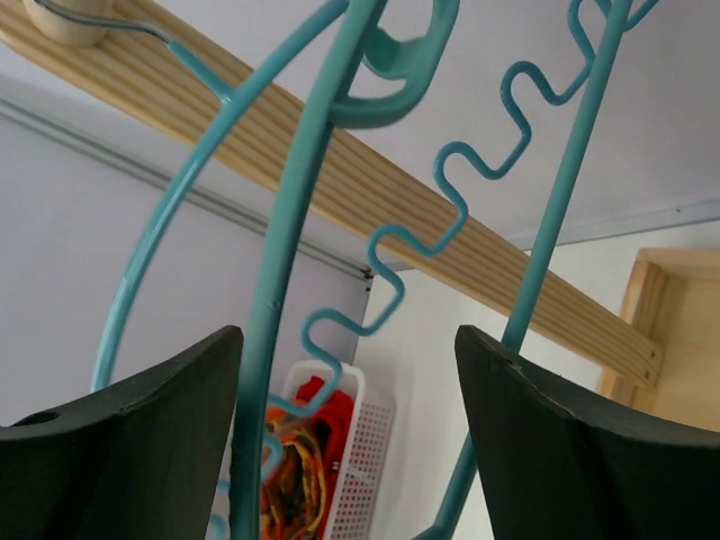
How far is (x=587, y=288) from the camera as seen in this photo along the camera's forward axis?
1.818ft

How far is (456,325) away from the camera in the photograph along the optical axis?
711 millimetres

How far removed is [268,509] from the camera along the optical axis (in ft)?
2.086

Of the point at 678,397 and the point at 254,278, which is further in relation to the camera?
the point at 254,278

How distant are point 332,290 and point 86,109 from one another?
1.835 feet

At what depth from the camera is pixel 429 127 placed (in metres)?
0.493

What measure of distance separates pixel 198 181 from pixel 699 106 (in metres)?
0.708

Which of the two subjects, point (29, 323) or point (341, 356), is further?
point (341, 356)

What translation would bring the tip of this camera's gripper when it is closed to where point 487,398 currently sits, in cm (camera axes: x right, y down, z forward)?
(3.8, 1.3, -3.1)

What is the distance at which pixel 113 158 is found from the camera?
0.726 meters

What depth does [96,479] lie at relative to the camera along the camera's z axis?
65mm

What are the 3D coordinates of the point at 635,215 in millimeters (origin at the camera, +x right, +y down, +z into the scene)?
(345, -73, 548)

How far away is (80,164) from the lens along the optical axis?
713 mm

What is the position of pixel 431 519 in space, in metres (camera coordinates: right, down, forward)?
(0.099, 0.341, 0.608)

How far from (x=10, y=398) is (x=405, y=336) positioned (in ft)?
2.040

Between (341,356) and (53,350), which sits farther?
(341,356)

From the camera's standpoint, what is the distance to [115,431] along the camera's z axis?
0.230 ft

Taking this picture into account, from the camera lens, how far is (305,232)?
0.899 meters

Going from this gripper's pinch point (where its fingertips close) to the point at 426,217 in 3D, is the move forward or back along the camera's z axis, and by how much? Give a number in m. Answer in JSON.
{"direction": "forward", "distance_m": 0.121}

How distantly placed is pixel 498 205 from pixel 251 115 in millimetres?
471

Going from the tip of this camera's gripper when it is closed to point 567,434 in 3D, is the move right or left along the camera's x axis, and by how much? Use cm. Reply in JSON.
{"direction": "right", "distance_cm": 3.9}

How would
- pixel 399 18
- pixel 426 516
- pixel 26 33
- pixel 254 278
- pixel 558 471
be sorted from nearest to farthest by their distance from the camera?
pixel 558 471 < pixel 26 33 < pixel 399 18 < pixel 426 516 < pixel 254 278

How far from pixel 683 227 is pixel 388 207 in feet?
1.385

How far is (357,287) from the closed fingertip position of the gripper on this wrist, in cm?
87.4

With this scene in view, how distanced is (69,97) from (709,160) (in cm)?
78.3

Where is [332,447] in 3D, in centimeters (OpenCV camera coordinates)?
(-3.9, 24.7, 62.6)

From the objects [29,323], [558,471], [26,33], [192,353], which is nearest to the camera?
[558,471]
